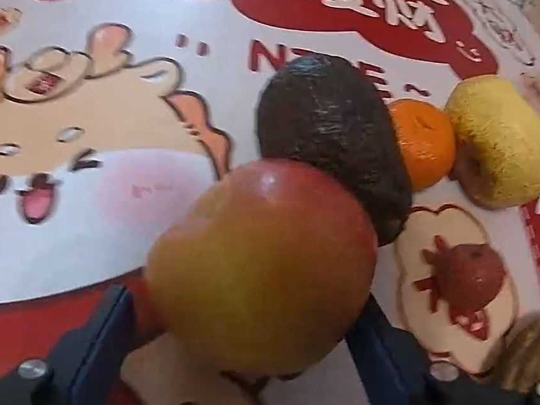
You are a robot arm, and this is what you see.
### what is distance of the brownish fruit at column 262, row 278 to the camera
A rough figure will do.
9 cm

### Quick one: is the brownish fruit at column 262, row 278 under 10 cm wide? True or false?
True

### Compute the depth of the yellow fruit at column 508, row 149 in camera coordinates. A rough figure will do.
15 cm

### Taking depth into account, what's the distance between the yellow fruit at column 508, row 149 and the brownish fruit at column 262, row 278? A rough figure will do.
14 cm

